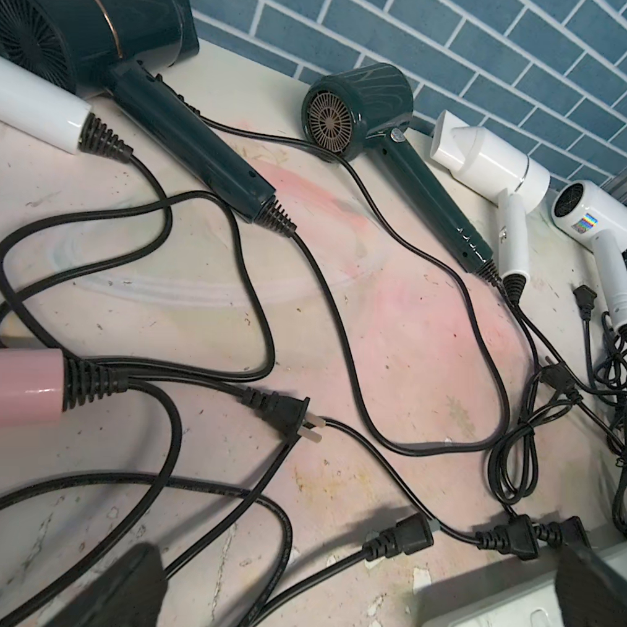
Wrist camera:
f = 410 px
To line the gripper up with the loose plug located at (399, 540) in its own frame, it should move 0.021 metres right and 0.130 metres down.
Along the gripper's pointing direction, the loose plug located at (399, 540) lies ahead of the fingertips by 0.095 metres.
